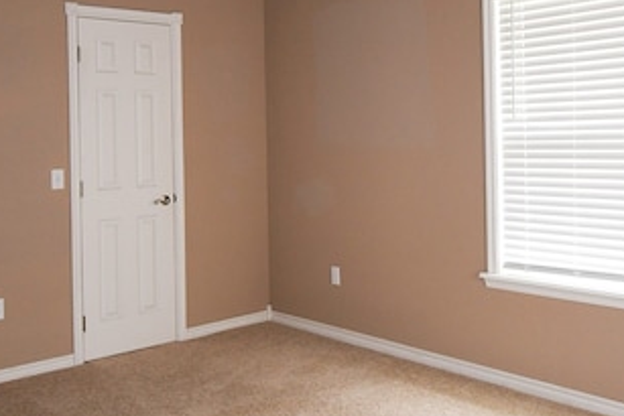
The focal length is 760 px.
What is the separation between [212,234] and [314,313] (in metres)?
0.94

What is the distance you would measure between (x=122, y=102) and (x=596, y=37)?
3088 millimetres

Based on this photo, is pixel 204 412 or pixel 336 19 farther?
pixel 336 19

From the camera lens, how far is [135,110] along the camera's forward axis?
17.1ft

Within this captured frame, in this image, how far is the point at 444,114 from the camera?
4474mm

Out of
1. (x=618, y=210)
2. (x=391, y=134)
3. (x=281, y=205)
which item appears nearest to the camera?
(x=618, y=210)

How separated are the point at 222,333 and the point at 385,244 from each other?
1451 millimetres

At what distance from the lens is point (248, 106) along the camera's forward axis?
5.76m

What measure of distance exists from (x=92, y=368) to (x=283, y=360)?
3.91 feet

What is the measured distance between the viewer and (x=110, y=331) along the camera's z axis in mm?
5202

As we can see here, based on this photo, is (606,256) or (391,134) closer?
(606,256)

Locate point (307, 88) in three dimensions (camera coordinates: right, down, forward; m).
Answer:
(-0.03, -0.88, 5.45)

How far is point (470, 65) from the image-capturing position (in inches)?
168

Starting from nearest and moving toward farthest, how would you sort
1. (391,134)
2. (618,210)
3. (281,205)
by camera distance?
(618,210) → (391,134) → (281,205)

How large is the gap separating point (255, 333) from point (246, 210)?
92 centimetres

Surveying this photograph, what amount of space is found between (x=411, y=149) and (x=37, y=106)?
2.35 meters

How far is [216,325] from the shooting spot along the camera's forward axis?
5.67 meters

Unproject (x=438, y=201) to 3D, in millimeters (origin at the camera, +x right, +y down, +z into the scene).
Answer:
(772, -41, 4583)

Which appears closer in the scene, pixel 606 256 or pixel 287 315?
pixel 606 256

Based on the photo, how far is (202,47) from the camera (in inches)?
215

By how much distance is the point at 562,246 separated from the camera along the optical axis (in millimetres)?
3959

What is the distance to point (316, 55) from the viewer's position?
211 inches

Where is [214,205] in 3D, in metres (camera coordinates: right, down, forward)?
(-0.71, -0.03, 5.63)
